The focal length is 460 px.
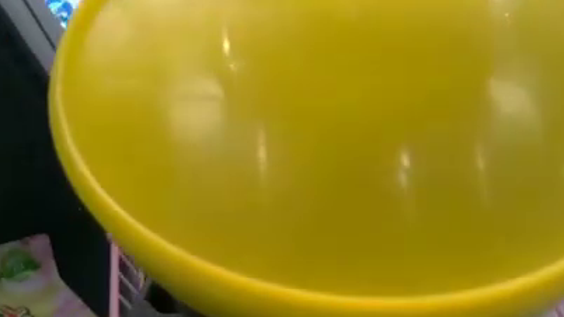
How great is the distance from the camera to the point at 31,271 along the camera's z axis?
0.426m

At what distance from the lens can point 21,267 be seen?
42.6 cm

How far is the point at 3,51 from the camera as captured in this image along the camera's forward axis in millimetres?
430

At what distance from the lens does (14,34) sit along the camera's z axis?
41.2cm

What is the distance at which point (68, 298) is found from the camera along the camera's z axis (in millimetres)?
445
